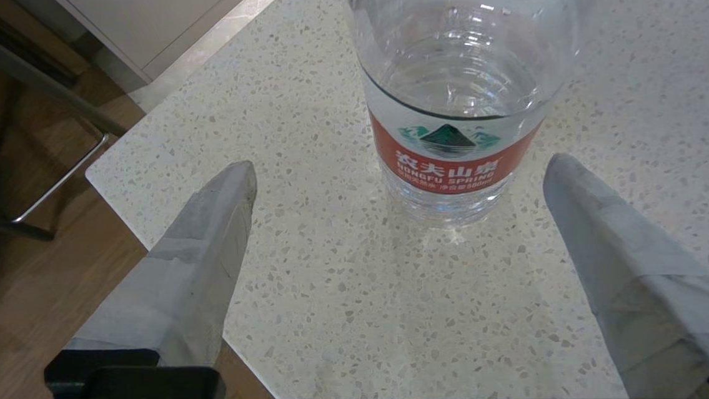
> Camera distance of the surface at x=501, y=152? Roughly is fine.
~12 cm
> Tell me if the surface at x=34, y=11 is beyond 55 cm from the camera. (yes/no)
Yes
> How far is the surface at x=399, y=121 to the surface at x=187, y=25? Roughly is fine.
~146 cm
